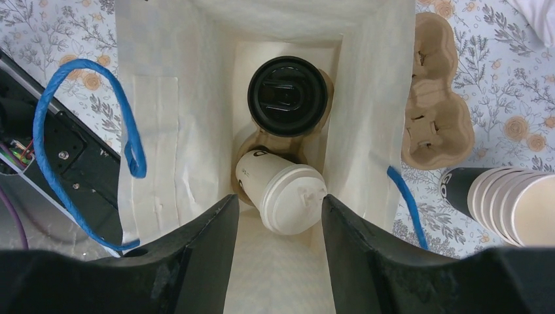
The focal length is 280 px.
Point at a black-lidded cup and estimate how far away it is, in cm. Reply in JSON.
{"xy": [288, 97], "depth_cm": 31.4}
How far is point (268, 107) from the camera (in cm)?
31.7
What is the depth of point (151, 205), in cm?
24.0
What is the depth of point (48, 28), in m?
0.450
